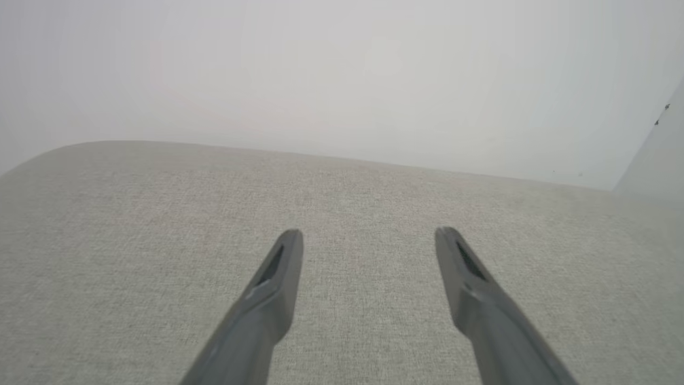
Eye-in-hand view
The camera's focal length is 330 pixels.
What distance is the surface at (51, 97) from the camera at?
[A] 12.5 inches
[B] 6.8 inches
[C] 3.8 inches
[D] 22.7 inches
[D]
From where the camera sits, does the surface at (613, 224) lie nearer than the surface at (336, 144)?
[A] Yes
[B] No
[A]
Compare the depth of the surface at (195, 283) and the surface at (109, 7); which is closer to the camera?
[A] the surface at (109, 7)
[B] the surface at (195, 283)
[B]
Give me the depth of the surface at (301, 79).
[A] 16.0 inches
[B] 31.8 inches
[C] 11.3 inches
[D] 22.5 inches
[D]
